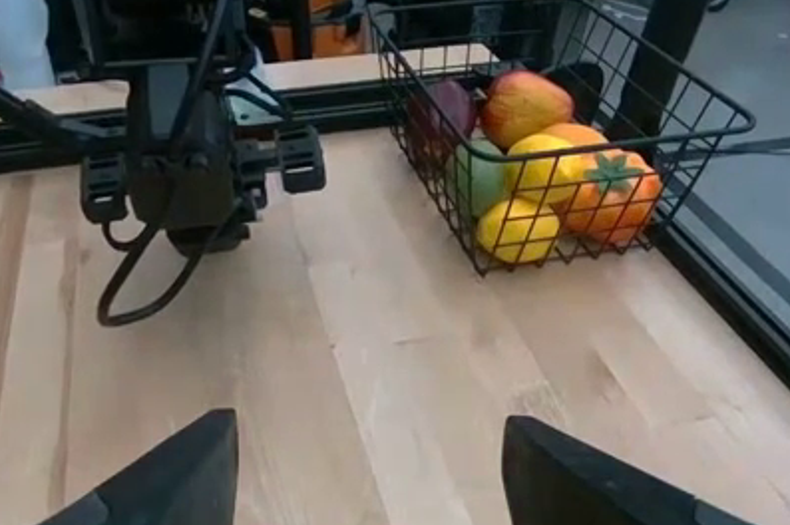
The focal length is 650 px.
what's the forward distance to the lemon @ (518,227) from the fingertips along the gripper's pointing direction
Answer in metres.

Roughly 0.406 metres

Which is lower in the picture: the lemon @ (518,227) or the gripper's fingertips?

The gripper's fingertips

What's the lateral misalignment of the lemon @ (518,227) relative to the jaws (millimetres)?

148 millimetres to the right

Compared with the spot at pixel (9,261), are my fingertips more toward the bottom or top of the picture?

Bottom

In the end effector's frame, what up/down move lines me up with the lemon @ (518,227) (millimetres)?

48 millimetres down

